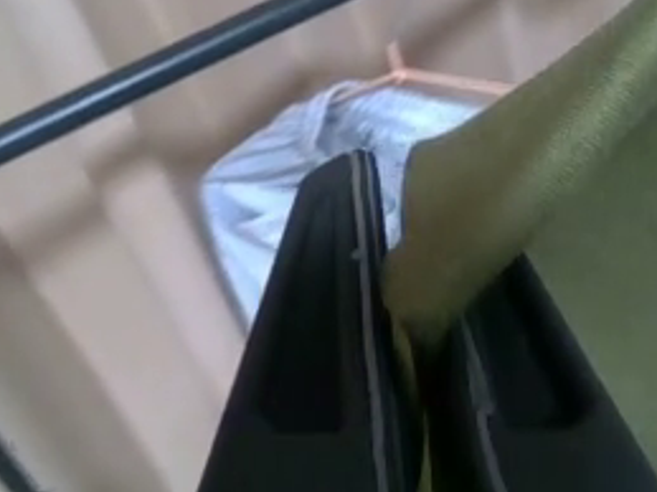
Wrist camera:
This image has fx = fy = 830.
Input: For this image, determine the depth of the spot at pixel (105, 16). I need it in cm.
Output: 66.1 centimetres
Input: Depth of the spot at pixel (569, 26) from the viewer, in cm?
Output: 84.9 centimetres
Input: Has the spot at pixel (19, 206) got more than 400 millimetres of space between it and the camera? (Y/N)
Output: Y
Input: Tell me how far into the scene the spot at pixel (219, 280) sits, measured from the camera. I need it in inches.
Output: 29.7 inches
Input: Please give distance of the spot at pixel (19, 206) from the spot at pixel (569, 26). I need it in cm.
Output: 56.6 centimetres
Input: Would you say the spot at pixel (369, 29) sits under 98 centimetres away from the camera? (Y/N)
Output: Y
